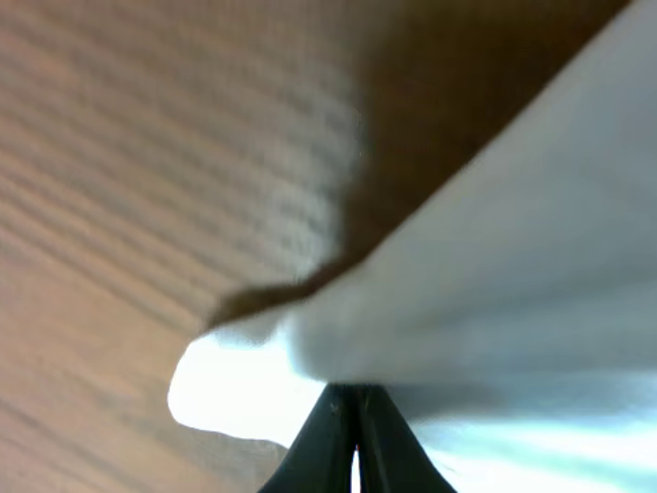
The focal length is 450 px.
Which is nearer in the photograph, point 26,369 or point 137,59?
point 137,59

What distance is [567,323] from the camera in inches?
2.82

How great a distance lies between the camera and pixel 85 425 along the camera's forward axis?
137 millimetres

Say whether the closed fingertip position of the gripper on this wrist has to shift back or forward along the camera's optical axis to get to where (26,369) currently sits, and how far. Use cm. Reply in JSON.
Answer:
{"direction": "forward", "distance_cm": 3.8}

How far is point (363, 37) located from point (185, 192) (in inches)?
1.74

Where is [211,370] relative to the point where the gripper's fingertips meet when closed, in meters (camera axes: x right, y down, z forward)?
(-0.032, -0.005, 0.010)

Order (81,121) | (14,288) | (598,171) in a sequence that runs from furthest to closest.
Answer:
(14,288)
(81,121)
(598,171)

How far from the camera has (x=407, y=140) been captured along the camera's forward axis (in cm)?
6.9

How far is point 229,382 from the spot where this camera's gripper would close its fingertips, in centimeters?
2.9

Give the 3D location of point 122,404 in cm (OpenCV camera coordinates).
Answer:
(-5.7, 4.4, 12.6)

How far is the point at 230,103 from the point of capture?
7.6 centimetres

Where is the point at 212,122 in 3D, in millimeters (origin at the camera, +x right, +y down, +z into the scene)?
(-20, -22, 78)

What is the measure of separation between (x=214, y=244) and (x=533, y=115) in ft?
0.203

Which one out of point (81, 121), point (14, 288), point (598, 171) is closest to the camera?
point (598, 171)

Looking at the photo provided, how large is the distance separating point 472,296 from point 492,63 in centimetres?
3.8

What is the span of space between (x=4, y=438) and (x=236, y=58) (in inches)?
6.29

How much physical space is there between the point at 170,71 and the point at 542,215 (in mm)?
65

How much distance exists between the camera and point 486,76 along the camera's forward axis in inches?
2.41

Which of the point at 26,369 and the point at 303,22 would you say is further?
the point at 26,369

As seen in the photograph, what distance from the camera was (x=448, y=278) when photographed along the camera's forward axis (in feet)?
0.251

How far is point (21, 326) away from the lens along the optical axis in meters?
0.124

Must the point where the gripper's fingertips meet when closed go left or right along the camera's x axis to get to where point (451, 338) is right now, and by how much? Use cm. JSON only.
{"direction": "right", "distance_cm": 1.8}

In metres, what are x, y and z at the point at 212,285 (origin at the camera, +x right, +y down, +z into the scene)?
(-0.024, 0.008, 0.095)

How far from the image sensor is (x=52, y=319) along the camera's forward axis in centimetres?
11.8

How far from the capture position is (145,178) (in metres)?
0.088

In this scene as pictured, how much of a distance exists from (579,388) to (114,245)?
9.7cm

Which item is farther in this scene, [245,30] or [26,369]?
[26,369]
